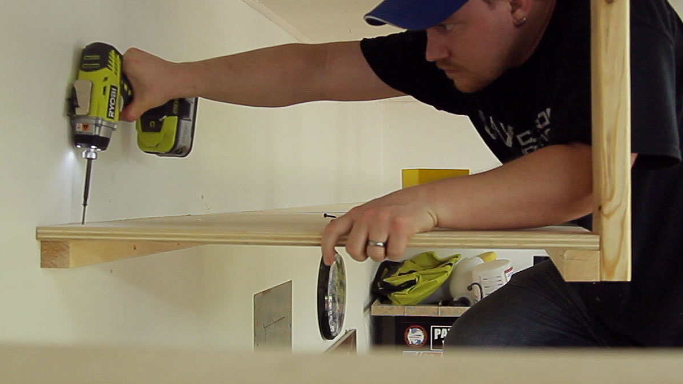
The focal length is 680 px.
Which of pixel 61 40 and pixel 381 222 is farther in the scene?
pixel 61 40

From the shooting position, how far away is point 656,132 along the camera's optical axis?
0.89 metres

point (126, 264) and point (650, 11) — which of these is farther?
point (126, 264)

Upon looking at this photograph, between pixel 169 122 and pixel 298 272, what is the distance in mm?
1346

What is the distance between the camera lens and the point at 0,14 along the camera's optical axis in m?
1.05

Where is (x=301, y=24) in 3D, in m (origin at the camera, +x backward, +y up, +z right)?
(-2.41, 0.59, -0.14)

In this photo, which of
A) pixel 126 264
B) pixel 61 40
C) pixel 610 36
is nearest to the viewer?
pixel 610 36

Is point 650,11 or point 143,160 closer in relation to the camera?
point 650,11

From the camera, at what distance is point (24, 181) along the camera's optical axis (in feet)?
3.69

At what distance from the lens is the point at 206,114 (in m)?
1.78

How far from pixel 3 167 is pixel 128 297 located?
0.44 m

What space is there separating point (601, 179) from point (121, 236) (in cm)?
73

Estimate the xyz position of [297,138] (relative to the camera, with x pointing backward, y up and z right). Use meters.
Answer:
(-2.63, 0.21, -0.17)

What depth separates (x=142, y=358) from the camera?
0.30 meters

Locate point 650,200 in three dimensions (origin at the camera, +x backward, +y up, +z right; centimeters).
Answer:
(-108, -1, 50)

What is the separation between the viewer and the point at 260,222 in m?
1.25

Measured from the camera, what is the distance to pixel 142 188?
4.85ft

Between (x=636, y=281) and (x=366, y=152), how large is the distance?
3107 millimetres

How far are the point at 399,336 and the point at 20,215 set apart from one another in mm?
3325

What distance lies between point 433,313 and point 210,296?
2546 millimetres

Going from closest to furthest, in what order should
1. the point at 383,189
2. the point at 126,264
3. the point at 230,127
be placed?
the point at 126,264
the point at 230,127
the point at 383,189

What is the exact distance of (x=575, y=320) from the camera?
124 centimetres

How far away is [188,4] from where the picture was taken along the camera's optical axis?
1.67m
